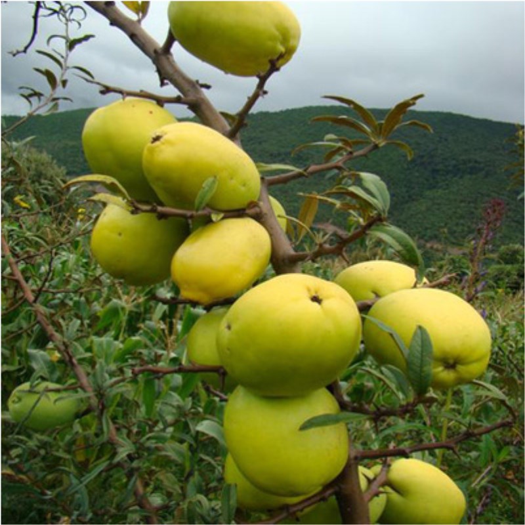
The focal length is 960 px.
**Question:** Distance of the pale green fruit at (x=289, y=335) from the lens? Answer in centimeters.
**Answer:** Around 63.4 centimeters

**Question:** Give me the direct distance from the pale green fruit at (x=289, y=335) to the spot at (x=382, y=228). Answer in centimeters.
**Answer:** Around 13.4 centimeters

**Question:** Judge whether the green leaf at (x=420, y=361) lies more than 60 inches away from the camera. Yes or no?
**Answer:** No

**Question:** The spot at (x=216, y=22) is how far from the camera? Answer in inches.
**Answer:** Around 28.7 inches

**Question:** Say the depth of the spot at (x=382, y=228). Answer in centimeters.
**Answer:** Around 72.0 centimeters

